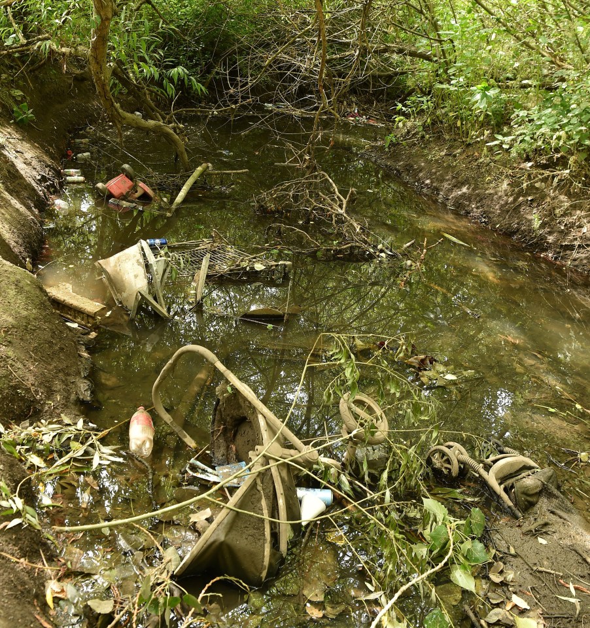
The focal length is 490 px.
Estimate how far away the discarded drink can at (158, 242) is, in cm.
477.7
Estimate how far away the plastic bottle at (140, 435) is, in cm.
283.0
